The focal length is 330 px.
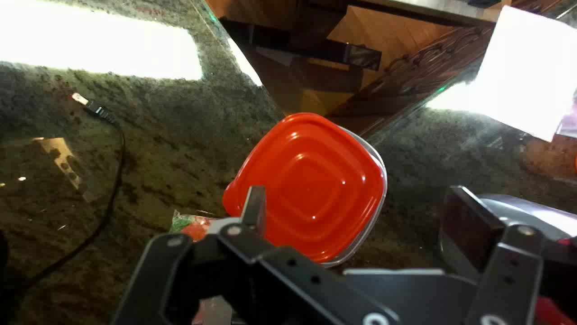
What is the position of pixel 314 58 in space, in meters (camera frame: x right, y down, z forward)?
(0.092, -0.414, 1.301)

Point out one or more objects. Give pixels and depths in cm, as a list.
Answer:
- lid [310,180]: 38.1 cm

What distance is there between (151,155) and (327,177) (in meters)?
0.24

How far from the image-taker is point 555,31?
0.47 m

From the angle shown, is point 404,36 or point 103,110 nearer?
point 103,110

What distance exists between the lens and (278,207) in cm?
37.9

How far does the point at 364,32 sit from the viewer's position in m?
1.33

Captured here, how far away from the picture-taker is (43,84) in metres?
0.43

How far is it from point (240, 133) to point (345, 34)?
1025 mm

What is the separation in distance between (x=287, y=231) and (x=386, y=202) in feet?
0.60

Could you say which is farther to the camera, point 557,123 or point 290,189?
point 557,123

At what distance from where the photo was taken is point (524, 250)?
98 mm

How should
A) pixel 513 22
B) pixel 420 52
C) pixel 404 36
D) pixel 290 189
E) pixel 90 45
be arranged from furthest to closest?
pixel 404 36, pixel 420 52, pixel 513 22, pixel 90 45, pixel 290 189

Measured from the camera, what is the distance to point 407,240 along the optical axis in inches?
19.62

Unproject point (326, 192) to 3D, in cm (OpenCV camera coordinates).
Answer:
(4.1, 3.4, 38.6)

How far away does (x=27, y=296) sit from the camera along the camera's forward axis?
1.507 ft

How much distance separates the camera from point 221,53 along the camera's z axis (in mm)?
440

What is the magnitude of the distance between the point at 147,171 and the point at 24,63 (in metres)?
0.20
